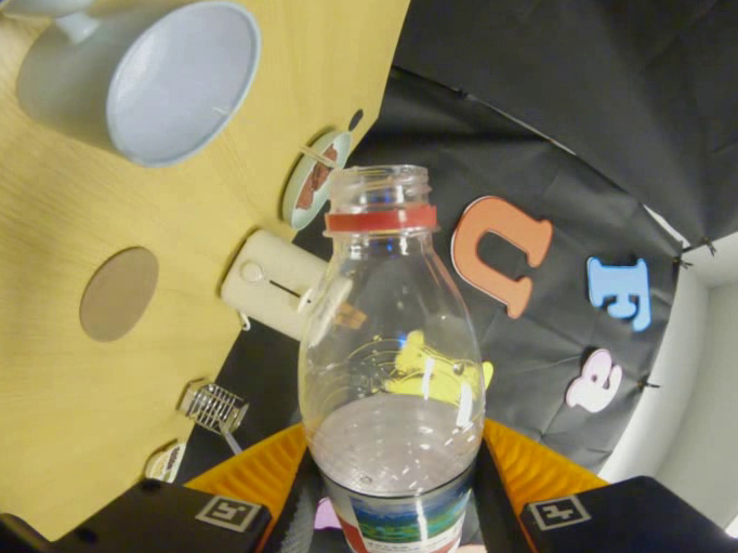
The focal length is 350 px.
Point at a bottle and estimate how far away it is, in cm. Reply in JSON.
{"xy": [392, 378], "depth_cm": 9.4}
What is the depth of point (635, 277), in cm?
113.3
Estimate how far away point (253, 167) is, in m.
0.44
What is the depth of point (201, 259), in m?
0.44
